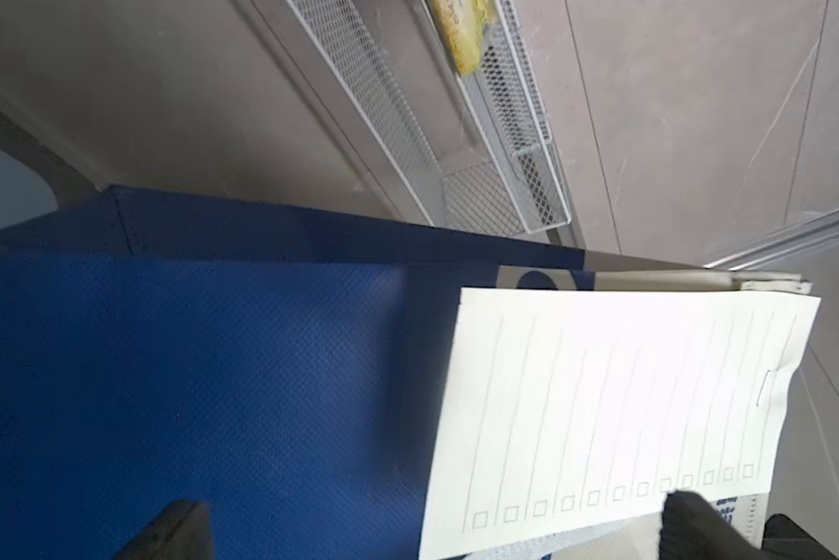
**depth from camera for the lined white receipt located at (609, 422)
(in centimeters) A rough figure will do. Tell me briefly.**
The z-distance from the camera to the lined white receipt located at (609, 422) is 17 cm.

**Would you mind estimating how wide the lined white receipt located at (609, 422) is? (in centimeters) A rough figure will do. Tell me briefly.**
Edge to edge, the lined white receipt located at (609, 422) spans 7 cm.

